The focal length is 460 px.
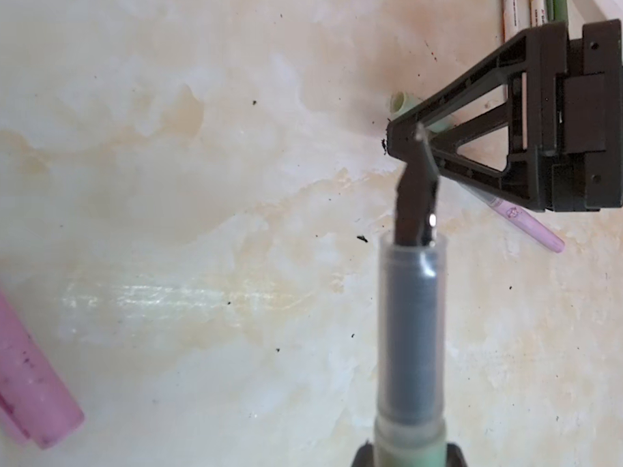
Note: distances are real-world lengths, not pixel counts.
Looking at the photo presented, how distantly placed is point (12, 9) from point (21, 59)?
17 mm

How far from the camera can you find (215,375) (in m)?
0.197

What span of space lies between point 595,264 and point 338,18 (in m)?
0.280

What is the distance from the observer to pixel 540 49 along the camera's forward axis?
0.153 metres

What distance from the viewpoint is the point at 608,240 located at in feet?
1.188

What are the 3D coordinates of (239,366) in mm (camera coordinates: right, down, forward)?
(-27, 50, 202)

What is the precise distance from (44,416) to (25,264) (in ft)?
0.149

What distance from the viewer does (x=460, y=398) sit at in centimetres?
25.8

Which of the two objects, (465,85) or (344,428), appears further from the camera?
(344,428)

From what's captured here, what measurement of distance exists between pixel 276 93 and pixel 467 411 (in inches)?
7.68

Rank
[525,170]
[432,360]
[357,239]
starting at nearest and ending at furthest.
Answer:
[432,360]
[525,170]
[357,239]

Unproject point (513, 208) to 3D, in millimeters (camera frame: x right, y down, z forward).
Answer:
(138, -15, 290)

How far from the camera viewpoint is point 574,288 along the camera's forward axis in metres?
0.329

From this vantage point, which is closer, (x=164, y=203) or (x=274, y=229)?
(x=164, y=203)

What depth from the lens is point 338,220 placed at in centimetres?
23.1

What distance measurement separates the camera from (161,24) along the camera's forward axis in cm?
20.1

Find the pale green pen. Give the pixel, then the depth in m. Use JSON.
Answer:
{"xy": [408, 343], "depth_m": 0.065}

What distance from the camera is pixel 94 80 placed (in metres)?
0.187
